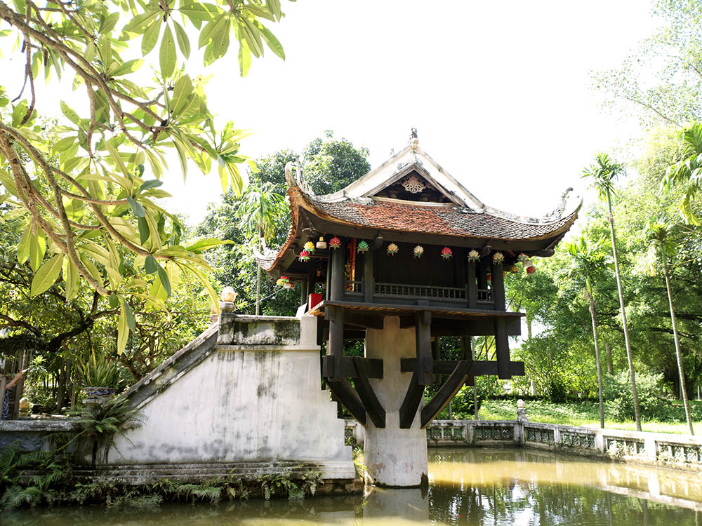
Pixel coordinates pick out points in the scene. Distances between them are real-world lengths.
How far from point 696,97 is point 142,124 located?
21.5 metres

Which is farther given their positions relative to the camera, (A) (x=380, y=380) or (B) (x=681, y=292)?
(B) (x=681, y=292)

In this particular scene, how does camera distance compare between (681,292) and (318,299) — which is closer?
(318,299)

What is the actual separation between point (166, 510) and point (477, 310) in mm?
5968

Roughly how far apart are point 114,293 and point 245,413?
7.20 meters

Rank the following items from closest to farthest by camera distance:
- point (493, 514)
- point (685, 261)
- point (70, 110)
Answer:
1. point (70, 110)
2. point (493, 514)
3. point (685, 261)

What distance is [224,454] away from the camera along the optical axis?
846 centimetres

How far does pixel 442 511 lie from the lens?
25.0ft

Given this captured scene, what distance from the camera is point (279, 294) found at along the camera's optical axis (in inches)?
711

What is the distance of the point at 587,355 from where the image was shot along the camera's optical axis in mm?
26203

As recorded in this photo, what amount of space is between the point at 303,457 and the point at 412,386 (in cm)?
231

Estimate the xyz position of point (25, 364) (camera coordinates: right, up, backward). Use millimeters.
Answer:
(-9300, -2899, -14094)

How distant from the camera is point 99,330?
11.9 metres

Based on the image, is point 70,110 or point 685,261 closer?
point 70,110

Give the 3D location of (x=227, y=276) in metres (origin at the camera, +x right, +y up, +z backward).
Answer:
(-4.92, -0.54, -19.59)

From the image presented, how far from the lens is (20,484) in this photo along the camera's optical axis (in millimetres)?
7383

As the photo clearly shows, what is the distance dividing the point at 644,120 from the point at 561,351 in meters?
11.4

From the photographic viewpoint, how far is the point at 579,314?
76.8 feet

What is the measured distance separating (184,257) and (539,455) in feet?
47.7

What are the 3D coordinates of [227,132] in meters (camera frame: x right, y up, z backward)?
(-0.58, 0.62, -2.34)

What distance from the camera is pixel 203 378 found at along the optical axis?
8672 mm

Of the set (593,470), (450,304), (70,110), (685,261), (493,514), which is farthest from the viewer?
(685,261)

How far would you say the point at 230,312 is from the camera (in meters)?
9.20
